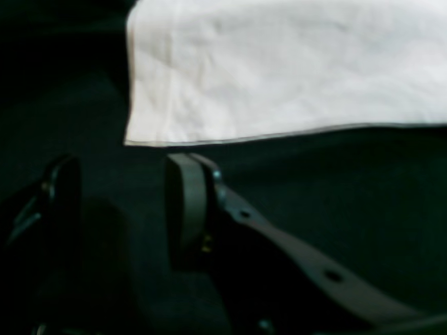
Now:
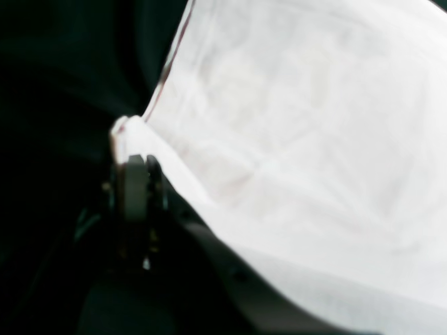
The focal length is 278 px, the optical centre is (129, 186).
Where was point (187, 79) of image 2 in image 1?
out of view
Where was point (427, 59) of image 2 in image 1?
out of view
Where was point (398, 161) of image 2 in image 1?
out of view
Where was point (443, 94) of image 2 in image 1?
out of view
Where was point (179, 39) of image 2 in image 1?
out of view
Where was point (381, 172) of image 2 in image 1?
out of view
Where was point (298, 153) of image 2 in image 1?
out of view
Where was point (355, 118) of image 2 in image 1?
out of view
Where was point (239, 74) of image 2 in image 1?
out of view
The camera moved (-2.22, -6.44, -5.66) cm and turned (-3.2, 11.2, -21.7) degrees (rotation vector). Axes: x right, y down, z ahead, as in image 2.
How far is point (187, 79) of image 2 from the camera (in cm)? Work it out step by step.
In image 1: out of view, so can't triangulate
Estimated depth ≈ 26.2 cm
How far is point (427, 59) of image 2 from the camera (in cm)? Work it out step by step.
In image 1: out of view, so can't triangulate
Estimated depth ≈ 27.2 cm
